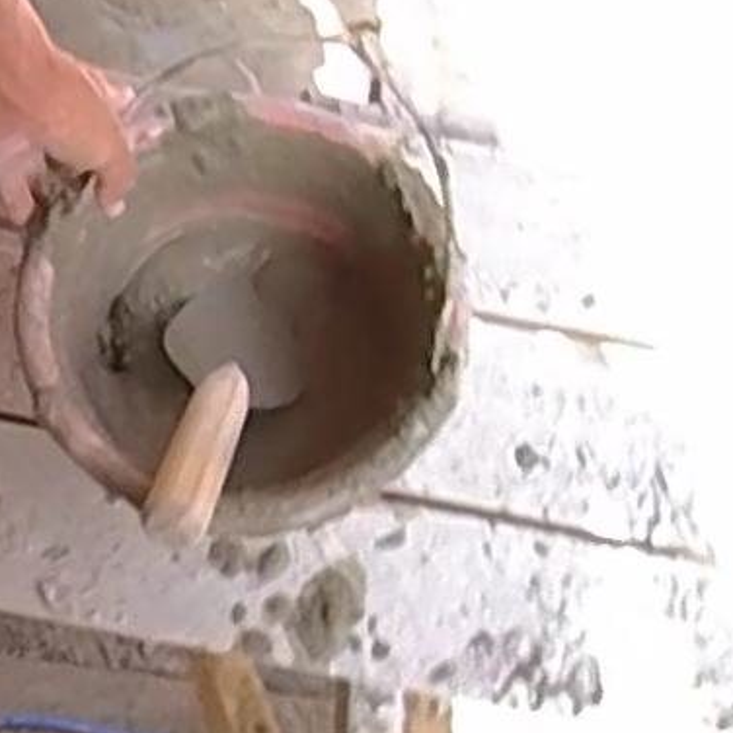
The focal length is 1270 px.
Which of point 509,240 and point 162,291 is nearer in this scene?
point 162,291

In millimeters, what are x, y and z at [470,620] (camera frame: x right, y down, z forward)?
(67, 166, 849)

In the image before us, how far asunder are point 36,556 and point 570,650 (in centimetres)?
35.0

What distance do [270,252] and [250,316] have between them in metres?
0.05

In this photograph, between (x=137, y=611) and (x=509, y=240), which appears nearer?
(x=137, y=611)

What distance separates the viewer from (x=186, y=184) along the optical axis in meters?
0.78

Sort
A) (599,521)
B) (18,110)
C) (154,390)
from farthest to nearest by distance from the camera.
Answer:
(599,521), (154,390), (18,110)

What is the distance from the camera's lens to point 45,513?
0.81 m

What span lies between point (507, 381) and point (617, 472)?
0.10m

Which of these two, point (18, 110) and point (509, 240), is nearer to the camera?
point (18, 110)

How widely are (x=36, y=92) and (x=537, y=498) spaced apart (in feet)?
1.51

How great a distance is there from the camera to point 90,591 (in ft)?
2.63

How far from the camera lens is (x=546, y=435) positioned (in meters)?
0.90

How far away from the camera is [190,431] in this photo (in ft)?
2.17

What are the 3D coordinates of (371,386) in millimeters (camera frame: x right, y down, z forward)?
(2, 13, 803)

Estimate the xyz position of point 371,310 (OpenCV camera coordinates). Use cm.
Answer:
(0.2, -3.4, 79.2)

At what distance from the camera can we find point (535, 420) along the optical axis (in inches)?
35.24

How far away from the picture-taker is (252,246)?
0.84 meters

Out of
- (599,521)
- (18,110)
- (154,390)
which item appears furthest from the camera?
(599,521)

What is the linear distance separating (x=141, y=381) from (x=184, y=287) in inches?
2.64

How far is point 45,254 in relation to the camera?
2.272 ft

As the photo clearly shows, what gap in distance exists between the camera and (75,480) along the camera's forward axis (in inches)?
32.42

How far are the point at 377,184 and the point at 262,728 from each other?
447 mm
